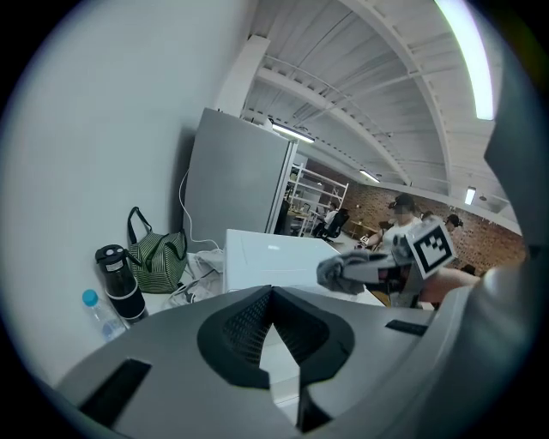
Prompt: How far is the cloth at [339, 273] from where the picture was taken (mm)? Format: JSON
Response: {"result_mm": 202}

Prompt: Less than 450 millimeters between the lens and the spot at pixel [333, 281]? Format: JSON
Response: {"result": true}

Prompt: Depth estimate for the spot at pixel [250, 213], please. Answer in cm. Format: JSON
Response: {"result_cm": 76.4}

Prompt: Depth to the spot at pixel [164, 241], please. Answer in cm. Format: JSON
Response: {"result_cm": 36.3}

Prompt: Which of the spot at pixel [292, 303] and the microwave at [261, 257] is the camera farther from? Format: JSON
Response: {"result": "microwave at [261, 257]"}

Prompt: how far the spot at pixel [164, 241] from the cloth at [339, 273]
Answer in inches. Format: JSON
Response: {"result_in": 20.5}

